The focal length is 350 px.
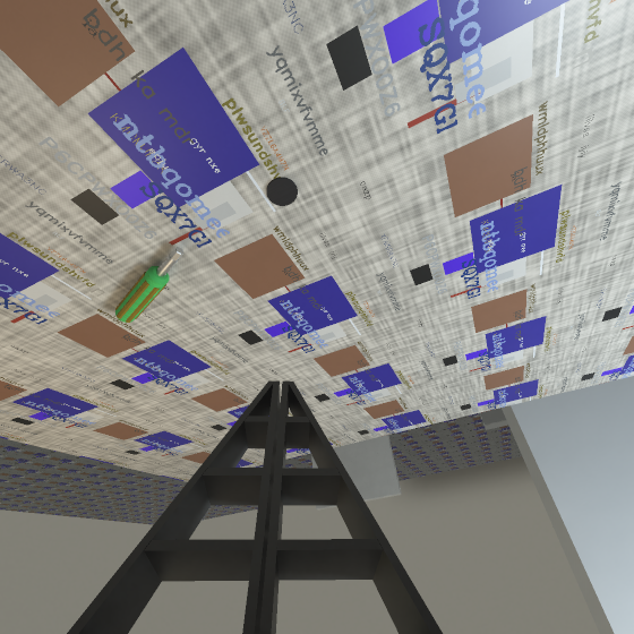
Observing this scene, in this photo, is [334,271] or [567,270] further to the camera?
[567,270]

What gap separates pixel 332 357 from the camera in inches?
18.82

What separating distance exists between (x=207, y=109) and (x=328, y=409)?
505mm

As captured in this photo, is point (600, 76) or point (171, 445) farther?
point (171, 445)

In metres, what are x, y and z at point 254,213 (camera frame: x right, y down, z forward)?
(-0.051, -0.084, 0.285)

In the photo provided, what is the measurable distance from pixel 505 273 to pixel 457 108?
0.652 feet

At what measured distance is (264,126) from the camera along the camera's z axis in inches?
9.14

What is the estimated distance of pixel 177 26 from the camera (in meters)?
0.19

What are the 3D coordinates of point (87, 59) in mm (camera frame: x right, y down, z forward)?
(-128, -144, 195)

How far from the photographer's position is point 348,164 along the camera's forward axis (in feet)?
0.85

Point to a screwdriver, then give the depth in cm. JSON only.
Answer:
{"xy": [146, 289], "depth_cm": 31.4}

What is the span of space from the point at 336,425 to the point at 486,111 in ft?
1.89

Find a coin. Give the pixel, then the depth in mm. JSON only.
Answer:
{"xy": [282, 191], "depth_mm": 269}

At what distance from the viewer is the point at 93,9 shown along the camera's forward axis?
0.588 feet

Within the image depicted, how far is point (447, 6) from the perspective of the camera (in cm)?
19.2

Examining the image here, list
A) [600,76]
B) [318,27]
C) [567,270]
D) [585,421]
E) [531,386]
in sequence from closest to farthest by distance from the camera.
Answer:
[318,27] < [600,76] < [567,270] < [531,386] < [585,421]

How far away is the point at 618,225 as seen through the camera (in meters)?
0.33

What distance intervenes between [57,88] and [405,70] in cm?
20.8

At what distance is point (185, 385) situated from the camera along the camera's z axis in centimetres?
50.2
